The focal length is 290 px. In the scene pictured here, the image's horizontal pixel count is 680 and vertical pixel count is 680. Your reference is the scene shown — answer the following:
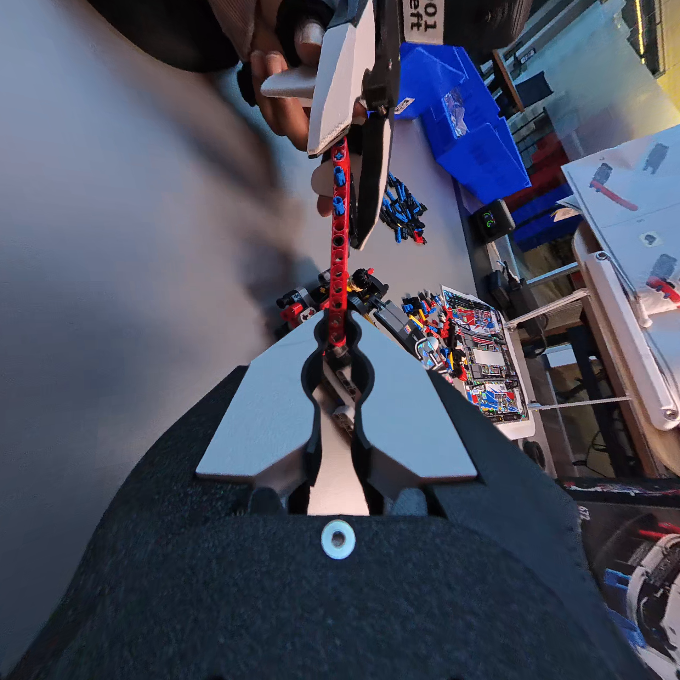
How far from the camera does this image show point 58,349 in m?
0.122

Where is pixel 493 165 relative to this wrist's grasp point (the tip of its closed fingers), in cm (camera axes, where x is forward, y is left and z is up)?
(44.5, -32.2, 35.1)

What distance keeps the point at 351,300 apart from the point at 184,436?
128mm

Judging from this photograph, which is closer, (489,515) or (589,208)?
(489,515)

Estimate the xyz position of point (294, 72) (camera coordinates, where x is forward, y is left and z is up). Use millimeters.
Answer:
(160, 26, 150)

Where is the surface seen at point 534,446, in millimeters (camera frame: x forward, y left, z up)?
(432, -295, -161)

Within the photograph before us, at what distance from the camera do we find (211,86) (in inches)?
8.93

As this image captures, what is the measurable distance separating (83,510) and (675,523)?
578 millimetres

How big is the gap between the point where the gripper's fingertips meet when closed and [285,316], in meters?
0.055

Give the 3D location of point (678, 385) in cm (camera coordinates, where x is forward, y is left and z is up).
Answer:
(29.4, -34.8, -4.7)

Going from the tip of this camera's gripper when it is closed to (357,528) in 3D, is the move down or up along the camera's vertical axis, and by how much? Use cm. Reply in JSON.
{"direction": "down", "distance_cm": 4.8}

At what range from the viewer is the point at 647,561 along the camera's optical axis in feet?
1.135

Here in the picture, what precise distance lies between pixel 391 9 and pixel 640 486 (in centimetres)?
60.8

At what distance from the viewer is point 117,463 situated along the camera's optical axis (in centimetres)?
12.4

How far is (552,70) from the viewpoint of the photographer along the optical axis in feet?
13.694

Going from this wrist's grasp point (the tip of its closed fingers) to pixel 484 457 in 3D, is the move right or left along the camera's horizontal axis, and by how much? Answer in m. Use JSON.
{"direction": "right", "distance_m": 0.034}

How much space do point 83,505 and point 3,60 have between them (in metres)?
0.213

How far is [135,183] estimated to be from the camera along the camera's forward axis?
16.5 cm

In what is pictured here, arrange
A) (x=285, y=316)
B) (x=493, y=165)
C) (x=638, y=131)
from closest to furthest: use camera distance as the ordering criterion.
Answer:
1. (x=285, y=316)
2. (x=493, y=165)
3. (x=638, y=131)

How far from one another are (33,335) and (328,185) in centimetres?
20.0

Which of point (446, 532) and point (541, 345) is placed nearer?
point (446, 532)

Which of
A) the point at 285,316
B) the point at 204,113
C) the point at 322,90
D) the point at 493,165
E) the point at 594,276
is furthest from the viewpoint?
the point at 493,165

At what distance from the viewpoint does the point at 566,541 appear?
0.053 meters

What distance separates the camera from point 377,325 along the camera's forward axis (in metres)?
0.204

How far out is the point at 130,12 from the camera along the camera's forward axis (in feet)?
0.597

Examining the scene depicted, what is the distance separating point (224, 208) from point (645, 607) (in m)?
0.610

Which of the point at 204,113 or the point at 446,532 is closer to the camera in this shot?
the point at 446,532
